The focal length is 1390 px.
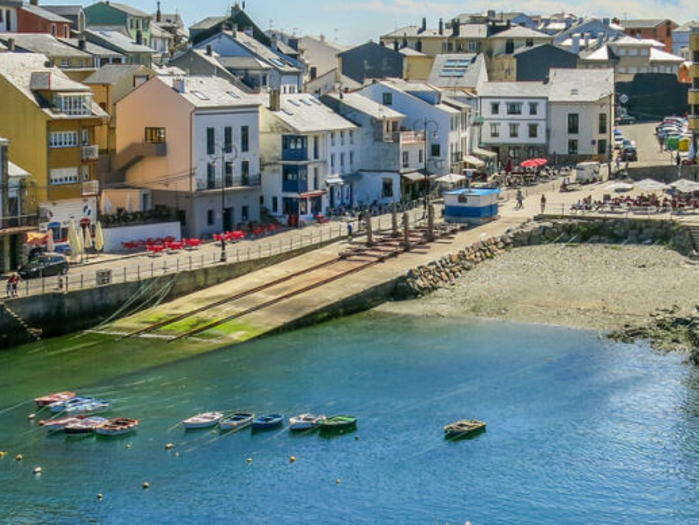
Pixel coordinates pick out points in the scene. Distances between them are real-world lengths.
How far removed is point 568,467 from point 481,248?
3616 centimetres

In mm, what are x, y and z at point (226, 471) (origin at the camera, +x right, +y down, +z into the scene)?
(-3834, 6538, 43766)

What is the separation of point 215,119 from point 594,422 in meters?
37.8

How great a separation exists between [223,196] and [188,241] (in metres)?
6.11

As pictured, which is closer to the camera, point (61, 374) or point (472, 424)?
point (472, 424)

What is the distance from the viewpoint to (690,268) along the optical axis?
7190 centimetres

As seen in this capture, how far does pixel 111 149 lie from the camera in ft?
264

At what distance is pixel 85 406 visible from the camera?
5021 cm

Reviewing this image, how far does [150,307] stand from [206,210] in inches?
580

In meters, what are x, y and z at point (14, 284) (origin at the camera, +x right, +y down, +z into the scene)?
(-14.62, 0.97, 61.65)

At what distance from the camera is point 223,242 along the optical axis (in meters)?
72.5

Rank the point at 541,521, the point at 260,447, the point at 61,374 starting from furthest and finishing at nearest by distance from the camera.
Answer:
the point at 61,374 > the point at 260,447 > the point at 541,521

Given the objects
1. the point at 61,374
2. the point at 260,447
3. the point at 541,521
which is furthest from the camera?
the point at 61,374

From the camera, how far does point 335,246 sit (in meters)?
75.9

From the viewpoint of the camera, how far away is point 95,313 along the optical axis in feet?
209

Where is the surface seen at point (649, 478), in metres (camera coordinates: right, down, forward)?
(9.12, 6.56, 41.73)

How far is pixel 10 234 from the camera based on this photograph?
66377mm

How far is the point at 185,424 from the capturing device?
48.2 m

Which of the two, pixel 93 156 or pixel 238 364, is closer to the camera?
pixel 238 364

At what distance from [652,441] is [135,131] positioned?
42933 millimetres

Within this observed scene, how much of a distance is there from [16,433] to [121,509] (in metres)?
8.76

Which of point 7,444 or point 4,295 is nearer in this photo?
point 7,444

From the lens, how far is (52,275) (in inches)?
2574
